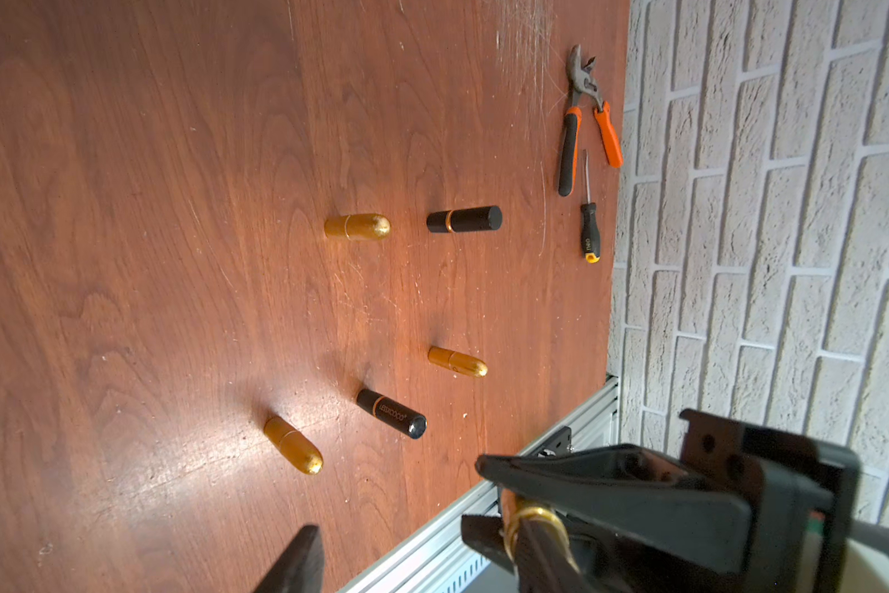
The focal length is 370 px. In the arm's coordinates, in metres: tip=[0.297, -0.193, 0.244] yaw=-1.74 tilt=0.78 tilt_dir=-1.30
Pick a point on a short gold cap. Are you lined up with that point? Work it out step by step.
Short gold cap: pixel (292, 444)
Going straight down, the gripper lands at: (204, 356)
Offset right in the image ~ 0.043 m
Offset up in the image ~ -0.060 m
Image right, in the arm's axes = (cos(yaw), sin(yaw)) = (cos(-1.74), sin(-1.74)) = (-0.168, -0.986)
Image up, in the arm's axes = (-sin(yaw), cos(yaw)) = (0.986, -0.168)
Move = offset right * image right + offset up * image up = 0.043 * (-0.168, -0.986) + (-0.060) * (0.986, -0.168) = (-0.066, -0.032) m
New position = tip + move = (0.297, -0.193) + (-0.066, -0.032) = (0.231, -0.225) m
Length of the move = sqrt((-0.066)**2 + (-0.032)**2) = 0.073 m
Lined up (within 0.02 m)? 0.073 >= 0.02, so no
